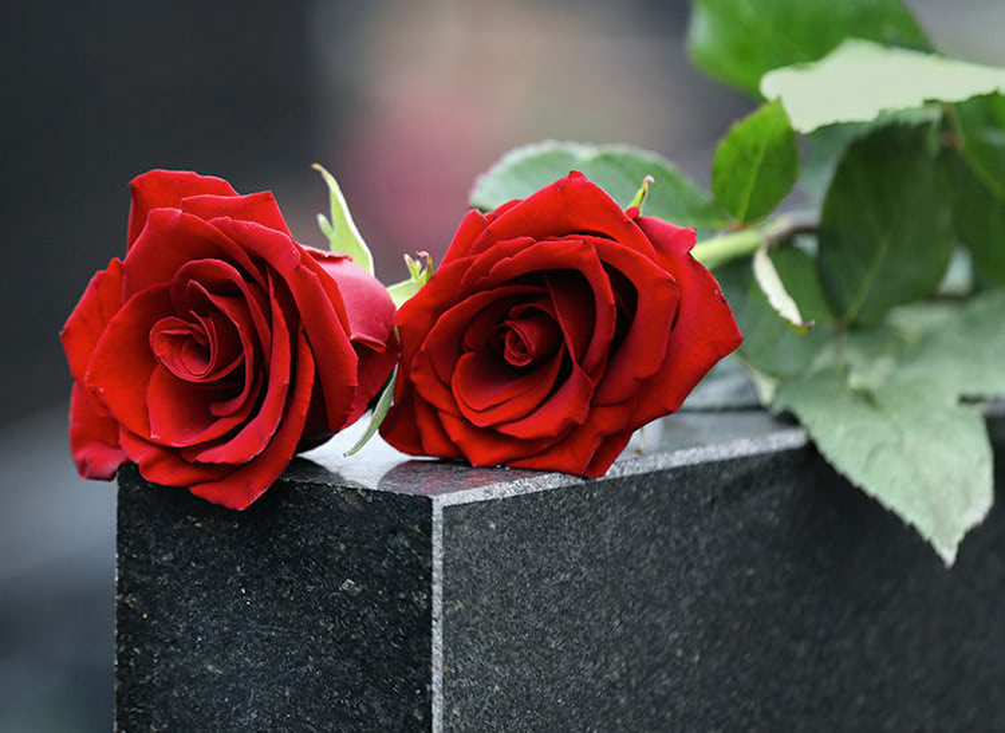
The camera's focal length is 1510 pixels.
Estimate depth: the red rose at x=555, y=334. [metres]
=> ~0.316 metres
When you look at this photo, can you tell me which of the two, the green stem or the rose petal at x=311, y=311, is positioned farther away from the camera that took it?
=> the green stem
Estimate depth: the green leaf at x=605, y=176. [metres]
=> ~0.400 metres
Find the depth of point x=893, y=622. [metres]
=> ~0.434 metres
